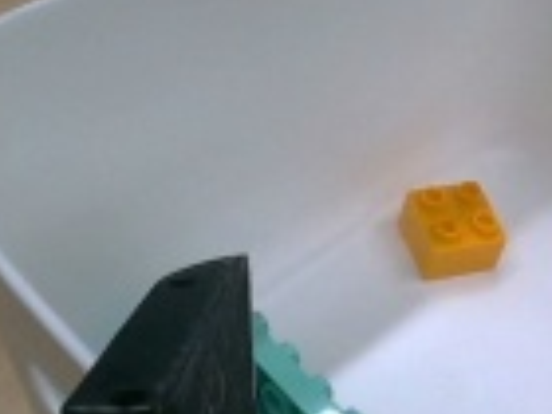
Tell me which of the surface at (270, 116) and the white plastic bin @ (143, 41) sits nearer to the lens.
the white plastic bin @ (143, 41)
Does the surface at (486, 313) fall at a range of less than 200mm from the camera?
no
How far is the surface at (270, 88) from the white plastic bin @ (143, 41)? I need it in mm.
approx. 56mm
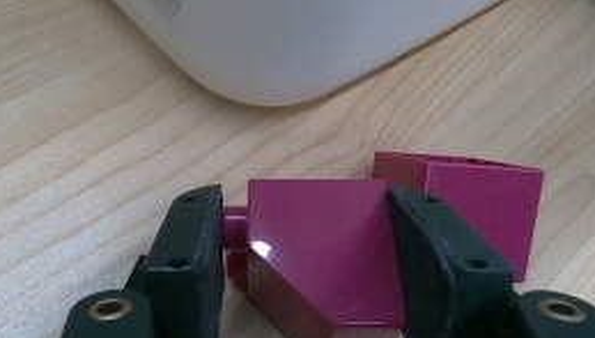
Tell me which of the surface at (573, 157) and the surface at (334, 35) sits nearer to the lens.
the surface at (334, 35)
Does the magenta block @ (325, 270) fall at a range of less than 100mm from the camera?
yes
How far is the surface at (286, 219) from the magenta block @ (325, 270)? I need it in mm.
approx. 11mm
